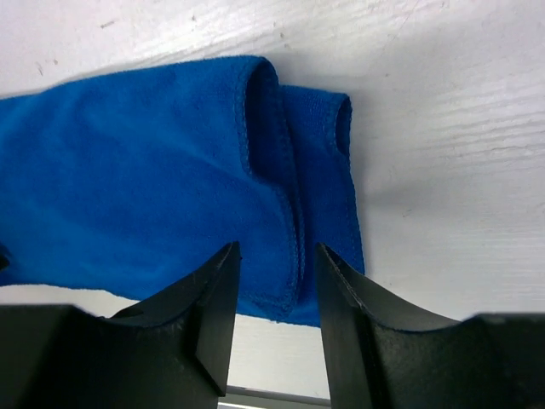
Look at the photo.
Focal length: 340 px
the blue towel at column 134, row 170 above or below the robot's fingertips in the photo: above
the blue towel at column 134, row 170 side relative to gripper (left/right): left
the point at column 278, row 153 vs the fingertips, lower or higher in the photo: higher
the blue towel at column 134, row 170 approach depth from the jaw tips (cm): 5.7
